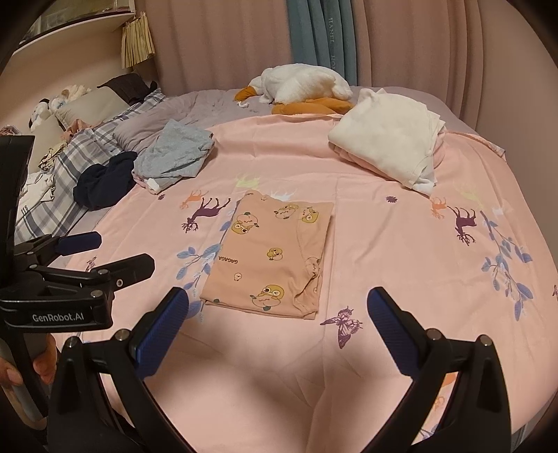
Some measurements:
- Calculate the distance from the spot at pixel 257,114 to the spot at pixel 103,286. Report lengths in centimetres.
- About 86.1 centimeters.
- Which object has the greater depth, the spot at pixel 257,114 or the spot at pixel 351,311?
- Looks like the spot at pixel 257,114.
- What distance separates the spot at pixel 324,148 from the spot at pixel 176,240? Report lengths in centimetres.
- Around 43.8 centimeters, point to point.
- Calculate the distance from the spot at pixel 200,346 to the spot at pixel 257,313. Report lengths in centimetres.
- Roughly 9.9 centimeters in a straight line.
- what depth is the spot at pixel 176,240 at
Report lengths in centimetres.
- Approximately 41.9 centimeters.
- How far does the camera sit from the spot at pixel 103,286? Report lengths in centimetres.
- Somewhere near 8.4 centimeters.
- What's the depth to the spot at pixel 324,148? Report lengths in centimetres.
- The depth is 54.8 centimeters.
- Depth reading at the spot at pixel 257,313? Report lengths in centimetres.
- That's 28.7 centimeters.
